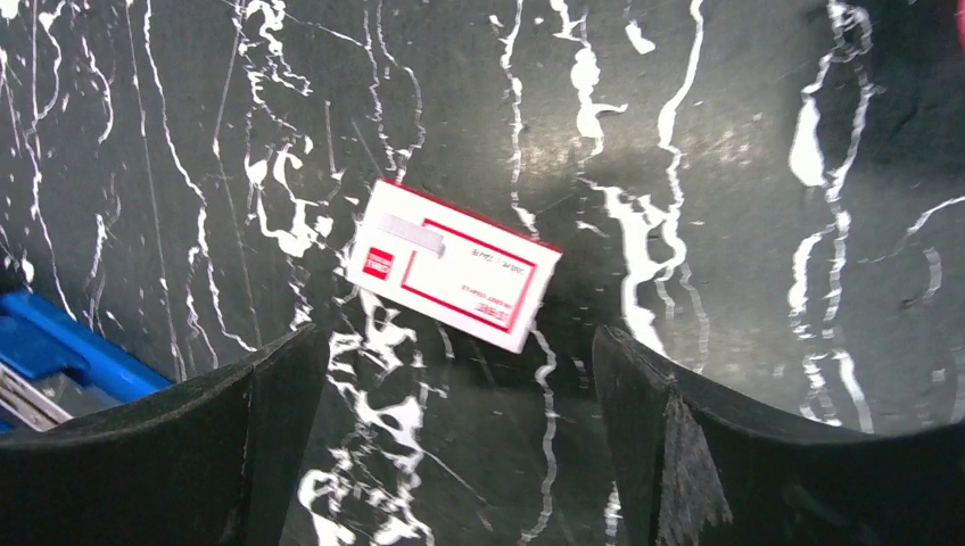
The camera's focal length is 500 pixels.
Prompt: Compute the distance from the fingertips to the small red-and-white cardboard box at 440,261.
Response: About 42mm from the small red-and-white cardboard box at 440,261.

Prompt: gap between jaw tips and the blue metal stapler at 51,349?
Response: 184mm.

